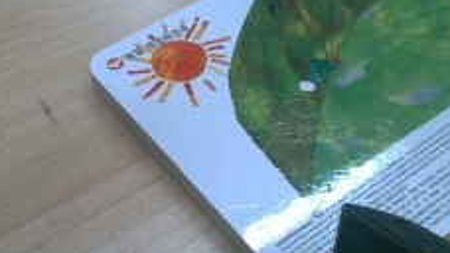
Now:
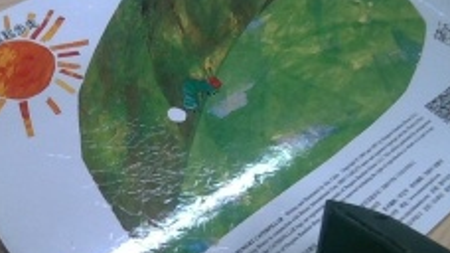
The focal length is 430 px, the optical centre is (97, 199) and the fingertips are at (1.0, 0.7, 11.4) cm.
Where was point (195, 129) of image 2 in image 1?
[323, 95]
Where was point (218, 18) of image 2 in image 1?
[334, 12]
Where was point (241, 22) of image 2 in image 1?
[355, 13]
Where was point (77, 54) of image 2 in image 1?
[223, 47]
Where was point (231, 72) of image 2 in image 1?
[349, 51]
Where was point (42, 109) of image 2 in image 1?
[202, 88]
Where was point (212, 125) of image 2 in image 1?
[337, 92]
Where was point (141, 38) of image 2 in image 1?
[271, 32]
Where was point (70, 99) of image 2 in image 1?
[222, 80]
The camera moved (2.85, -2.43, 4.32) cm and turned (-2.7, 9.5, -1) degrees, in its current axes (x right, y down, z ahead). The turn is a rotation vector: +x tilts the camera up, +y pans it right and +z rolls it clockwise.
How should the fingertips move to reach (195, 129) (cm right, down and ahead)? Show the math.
Match in image 1: (323, 95)
Lens distortion: small
Corrected for the turn = (323, 95) rotated by (2.7, -9.5, 1) degrees = (242, 84)
Parallax in x = 242 - 195 = 47 px
Pixels from centre = 242 - 97 = 145 px
Depth = (focal length * move right - pixels from centre * move ahead) / parallax = (430 * 2.85 - 145 * 4.32) / 47 = (1225.5 - 626.4) / 47 = 599.1 / 47 = 12.7 cm
Right of the camera = (x - centre x) * depth / focal length = (195 - 97) * 12.7 / 430 = 2.9 cm
Down from the camera = (y - centre y) * depth / focal length = (129 - 199) * 12.7 / 430 = -2.1 cm
From the fingertips = (right, down, depth) - fingertips = (2.9, -2.1, 12.7) - (1.0, 0.7, 11.4) = (1.9, -2.8, 1.3) cm
If I closed now, would that point be between the fingertips? no
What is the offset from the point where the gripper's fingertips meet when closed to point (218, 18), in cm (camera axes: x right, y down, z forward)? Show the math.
Match in image 1: (334, 12)
Lens distortion: small
Corrected for the turn = (334, 12) rotated by (2.7, -9.5, 1) degrees = (255, 6)
Parallax in x = 255 - 218 = 37 px
Pixels from centre = 255 - 97 = 158 px
Depth = (focal length * move right - pixels from centre * move ahead) / parallax = (430 * 2.85 - 158 * 4.32) / 37 = (1225.5 - 682.56) / 37 = 542.94 / 37 = 14.7 cm
Right of the camera = (x - centre x) * depth / focal length = (218 - 97) * 14.7 / 430 = 4.1 cm
Down from the camera = (y - centre y) * depth / focal length = (18 - 199) * 14.7 / 430 = -6.2 cm
From the fingertips = (right, down, depth) - fingertips = (4.1, -6.2, 14.7) - (1.0, 0.7, 11.4) = (3.1, -6.9, 3.3) cm
If I closed now, would that point be between the fingertips? no
